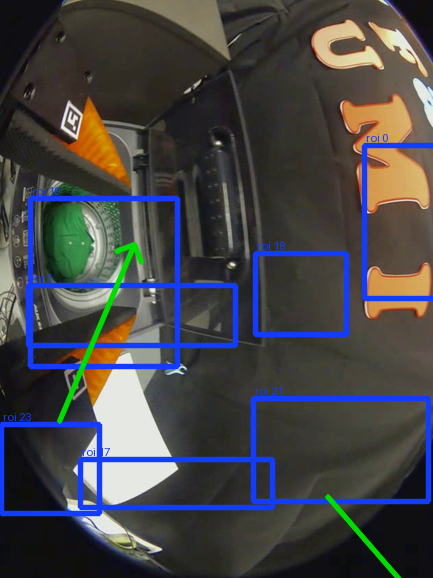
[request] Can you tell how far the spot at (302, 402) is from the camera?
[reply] Maybe 30.8 inches.
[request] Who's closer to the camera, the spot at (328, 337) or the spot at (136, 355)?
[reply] The spot at (328, 337), by the look of it.
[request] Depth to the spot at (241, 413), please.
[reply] That's 38.0 inches.
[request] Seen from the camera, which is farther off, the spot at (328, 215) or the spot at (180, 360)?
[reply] Farther: the spot at (180, 360)
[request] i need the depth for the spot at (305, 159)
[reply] 23.5 inches from the camera.
